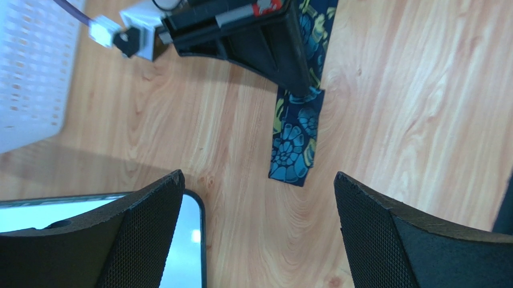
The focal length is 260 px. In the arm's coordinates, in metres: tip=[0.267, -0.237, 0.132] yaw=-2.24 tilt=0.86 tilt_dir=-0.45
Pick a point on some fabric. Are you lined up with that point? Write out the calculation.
Fabric: at (298, 110)
Where the gripper would land, going straight down: (289, 160)
Offset right in the image ~ 0.009 m
Offset up in the image ~ 0.050 m
Image right, in the arm's axes = (cos(yaw), sin(yaw)) = (cos(-2.24), sin(-2.24)) = (-0.620, -0.784)
Image up, in the arm's axes = (-sin(yaw), cos(yaw)) = (0.784, -0.620)
Move = offset right * image right + offset up * image up = 0.009 * (-0.620, -0.784) + 0.050 * (0.784, -0.620) = (0.034, -0.038) m
Target = tip + move = (0.267, -0.237) + (0.034, -0.038) = (0.301, -0.275) m
Length of the move = sqrt(0.034**2 + (-0.038)**2) = 0.051 m
Lined up (within 0.02 m)? 0.051 >= 0.02, so no
